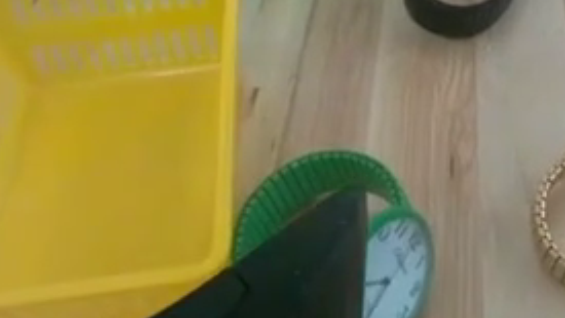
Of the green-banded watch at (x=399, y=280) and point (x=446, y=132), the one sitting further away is point (x=446, y=132).
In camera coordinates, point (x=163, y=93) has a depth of 29.4 centimeters.
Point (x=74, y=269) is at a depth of 24.7 centimeters.
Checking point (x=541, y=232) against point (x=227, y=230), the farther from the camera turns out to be point (x=541, y=232).
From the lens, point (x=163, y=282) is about 17.0 centimeters away.
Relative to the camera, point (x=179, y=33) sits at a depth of 29.0 centimeters.
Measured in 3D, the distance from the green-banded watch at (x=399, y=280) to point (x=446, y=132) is 8.1 centimeters.
